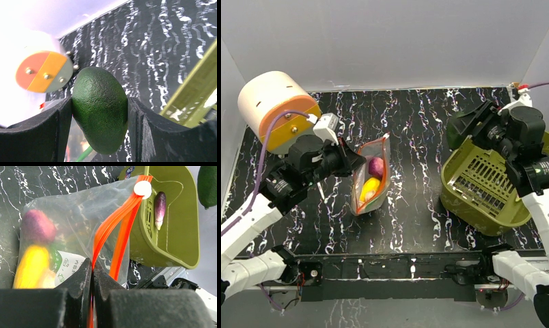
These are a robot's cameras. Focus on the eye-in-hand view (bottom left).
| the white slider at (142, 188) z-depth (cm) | 13.7 |
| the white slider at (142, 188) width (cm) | 1.5 |
